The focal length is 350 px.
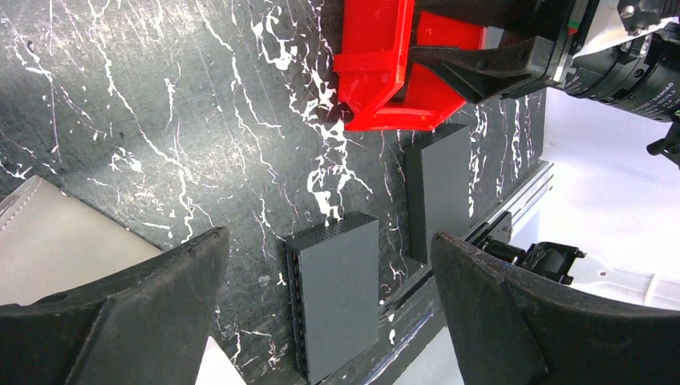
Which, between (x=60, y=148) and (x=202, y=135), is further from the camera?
(x=202, y=135)

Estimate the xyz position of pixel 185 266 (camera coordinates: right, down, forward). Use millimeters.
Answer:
(-46, 22, 108)

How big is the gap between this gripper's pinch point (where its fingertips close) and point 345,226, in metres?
0.197

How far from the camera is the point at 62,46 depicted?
188 mm

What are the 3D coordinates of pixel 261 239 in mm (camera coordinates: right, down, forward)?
(-63, 38, 301)

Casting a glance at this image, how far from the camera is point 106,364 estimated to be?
0.070 m

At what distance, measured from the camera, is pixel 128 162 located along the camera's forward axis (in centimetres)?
22.2

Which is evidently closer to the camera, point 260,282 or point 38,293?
point 38,293

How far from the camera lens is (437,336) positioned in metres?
0.570

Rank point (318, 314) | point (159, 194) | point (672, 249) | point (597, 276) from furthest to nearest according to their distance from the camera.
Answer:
point (672, 249) → point (597, 276) → point (318, 314) → point (159, 194)

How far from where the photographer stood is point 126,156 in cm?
22.0

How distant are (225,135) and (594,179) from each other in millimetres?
726

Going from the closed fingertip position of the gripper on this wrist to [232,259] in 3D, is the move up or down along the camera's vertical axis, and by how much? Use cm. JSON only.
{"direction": "down", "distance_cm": 3.5}

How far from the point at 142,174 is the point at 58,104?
0.059m

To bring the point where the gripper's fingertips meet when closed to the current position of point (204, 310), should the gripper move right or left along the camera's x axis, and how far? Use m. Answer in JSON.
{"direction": "left", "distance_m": 0.044}

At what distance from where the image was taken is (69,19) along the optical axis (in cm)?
18.7

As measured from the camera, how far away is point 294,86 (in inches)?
11.32

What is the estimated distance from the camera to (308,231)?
0.335 m

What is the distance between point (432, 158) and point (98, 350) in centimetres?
37.6

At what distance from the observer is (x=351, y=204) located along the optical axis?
36.6 centimetres

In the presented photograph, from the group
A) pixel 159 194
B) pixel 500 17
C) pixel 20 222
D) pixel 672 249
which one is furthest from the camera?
pixel 672 249

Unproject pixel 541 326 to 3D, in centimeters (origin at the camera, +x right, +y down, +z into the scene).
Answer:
(4.3, 2.7, 7.1)

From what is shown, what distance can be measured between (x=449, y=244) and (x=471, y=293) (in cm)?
2.4

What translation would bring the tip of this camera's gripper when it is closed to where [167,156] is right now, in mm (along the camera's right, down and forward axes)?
(-111, -45, 87)

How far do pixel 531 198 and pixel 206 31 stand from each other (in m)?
0.685

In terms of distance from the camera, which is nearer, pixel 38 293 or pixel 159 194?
pixel 38 293

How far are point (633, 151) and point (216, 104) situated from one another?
710mm
